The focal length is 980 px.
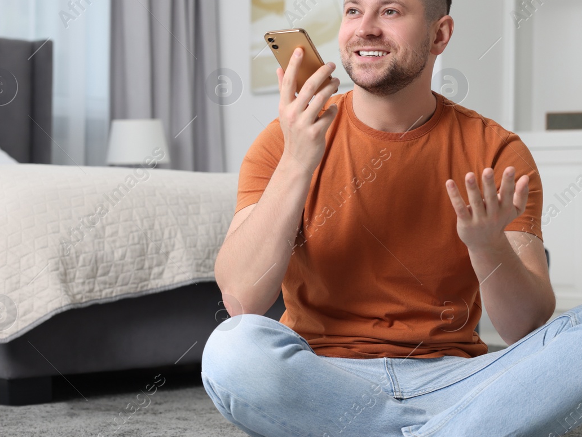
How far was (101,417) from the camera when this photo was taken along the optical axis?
212 cm

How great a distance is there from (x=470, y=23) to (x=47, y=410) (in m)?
2.80

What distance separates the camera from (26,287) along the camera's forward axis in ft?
7.25

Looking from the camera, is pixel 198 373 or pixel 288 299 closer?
pixel 288 299

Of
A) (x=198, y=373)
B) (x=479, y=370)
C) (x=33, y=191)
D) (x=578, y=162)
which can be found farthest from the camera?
(x=578, y=162)

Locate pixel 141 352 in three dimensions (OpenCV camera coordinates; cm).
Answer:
(-37, 33, 245)

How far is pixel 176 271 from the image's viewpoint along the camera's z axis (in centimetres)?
243

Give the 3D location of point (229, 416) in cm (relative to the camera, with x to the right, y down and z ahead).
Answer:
(-8, 27, 137)

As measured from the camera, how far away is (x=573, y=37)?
15.0 feet

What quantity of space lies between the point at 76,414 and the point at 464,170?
43.4 inches

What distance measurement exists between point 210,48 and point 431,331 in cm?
379

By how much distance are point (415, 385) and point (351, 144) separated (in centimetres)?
39

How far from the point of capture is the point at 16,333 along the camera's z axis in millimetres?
2178

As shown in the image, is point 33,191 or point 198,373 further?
point 198,373

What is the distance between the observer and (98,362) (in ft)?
7.82

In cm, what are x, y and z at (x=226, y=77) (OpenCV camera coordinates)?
(-33, -73, 508)

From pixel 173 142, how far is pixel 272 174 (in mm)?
3487

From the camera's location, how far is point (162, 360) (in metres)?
2.49

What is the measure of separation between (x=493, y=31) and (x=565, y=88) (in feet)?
1.51

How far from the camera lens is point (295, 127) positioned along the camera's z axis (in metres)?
1.39

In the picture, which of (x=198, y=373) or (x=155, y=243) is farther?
(x=198, y=373)

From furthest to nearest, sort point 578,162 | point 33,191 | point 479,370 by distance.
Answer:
1. point 578,162
2. point 33,191
3. point 479,370

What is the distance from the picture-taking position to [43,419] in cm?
210
